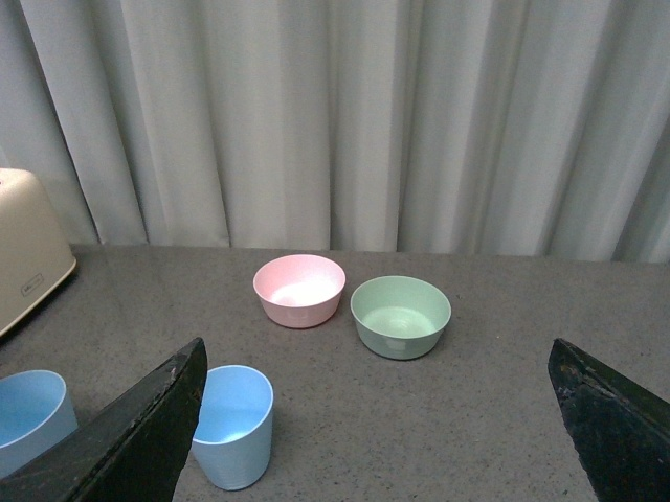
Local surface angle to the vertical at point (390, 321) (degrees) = 80
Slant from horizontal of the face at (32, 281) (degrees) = 90
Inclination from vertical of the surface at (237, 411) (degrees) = 11
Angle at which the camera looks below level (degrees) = 30
